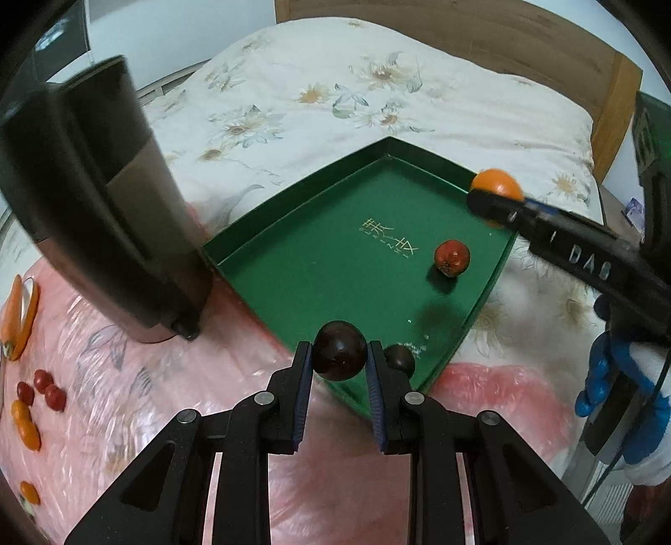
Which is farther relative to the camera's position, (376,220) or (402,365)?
(376,220)

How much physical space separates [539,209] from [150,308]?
20.9 centimetres

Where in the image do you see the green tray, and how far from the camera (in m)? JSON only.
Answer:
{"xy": [294, 209], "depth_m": 0.278}

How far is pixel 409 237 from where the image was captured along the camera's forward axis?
0.828 ft

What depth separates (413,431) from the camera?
0.066 m

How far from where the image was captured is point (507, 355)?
0.179 metres

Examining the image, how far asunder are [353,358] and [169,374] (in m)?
0.173

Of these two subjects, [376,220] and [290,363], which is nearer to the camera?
[290,363]

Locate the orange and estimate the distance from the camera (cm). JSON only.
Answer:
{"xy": [497, 185], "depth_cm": 13.5}

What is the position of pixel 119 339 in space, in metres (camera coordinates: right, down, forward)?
(-0.233, 0.061, 0.198)

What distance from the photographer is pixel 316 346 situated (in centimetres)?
11.5

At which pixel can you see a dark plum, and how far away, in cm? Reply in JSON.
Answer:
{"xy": [339, 350], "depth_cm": 11.0}

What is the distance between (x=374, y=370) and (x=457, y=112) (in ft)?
1.823

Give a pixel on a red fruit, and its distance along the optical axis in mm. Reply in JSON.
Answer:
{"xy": [451, 258], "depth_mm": 204}

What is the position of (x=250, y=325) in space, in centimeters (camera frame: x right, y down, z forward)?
(-7.1, 3.4, 20.1)

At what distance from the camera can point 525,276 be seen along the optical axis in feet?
0.723

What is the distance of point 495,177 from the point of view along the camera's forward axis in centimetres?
13.8

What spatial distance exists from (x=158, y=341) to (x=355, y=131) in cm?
40.7

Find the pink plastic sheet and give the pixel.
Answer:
(125, 398)

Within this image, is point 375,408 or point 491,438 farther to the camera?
point 375,408

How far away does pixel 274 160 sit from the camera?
0.330 metres

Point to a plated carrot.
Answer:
[11, 312]

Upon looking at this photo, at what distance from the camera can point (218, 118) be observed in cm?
45.8
